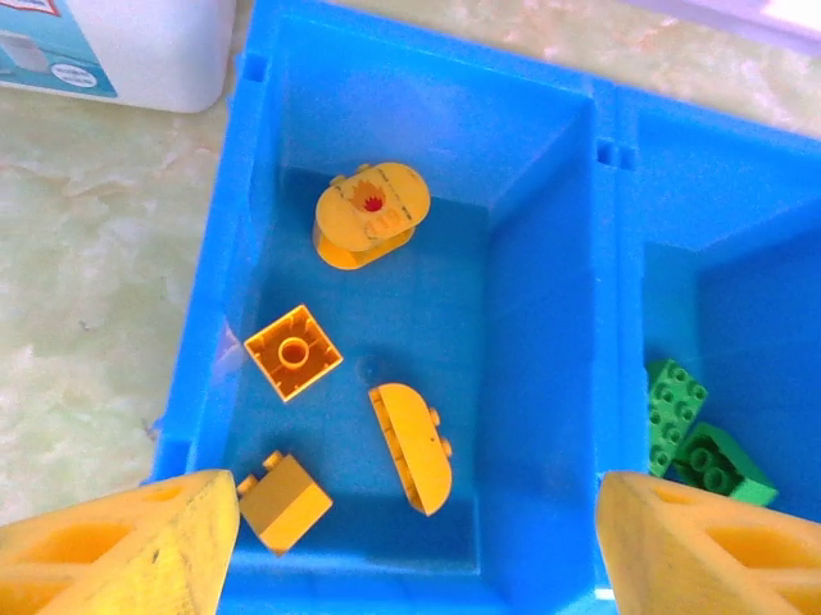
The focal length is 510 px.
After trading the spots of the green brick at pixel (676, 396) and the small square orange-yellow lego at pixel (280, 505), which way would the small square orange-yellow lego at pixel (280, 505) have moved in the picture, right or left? right
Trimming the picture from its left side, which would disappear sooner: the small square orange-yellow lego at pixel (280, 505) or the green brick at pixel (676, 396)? the small square orange-yellow lego
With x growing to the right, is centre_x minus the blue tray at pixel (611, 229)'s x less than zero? yes
